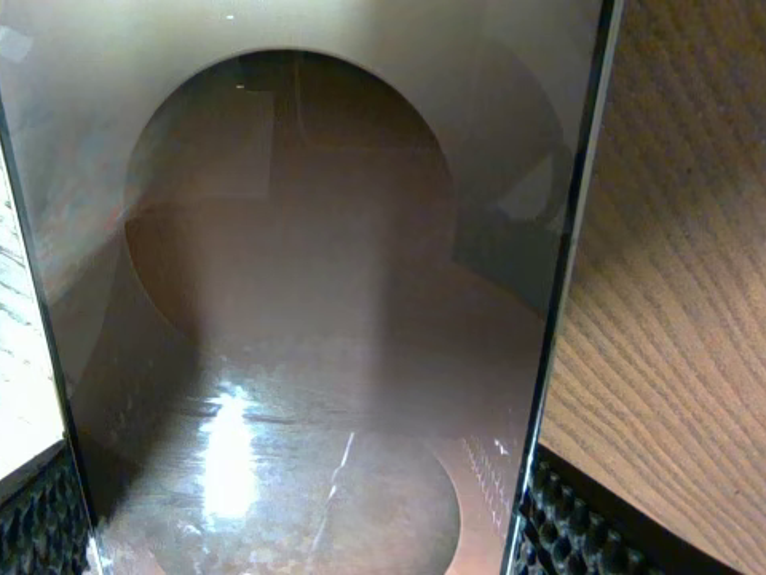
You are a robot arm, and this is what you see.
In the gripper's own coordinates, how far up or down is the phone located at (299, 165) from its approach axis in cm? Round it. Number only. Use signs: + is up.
+6
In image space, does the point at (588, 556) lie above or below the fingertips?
below
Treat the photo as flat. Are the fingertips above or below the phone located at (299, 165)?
below
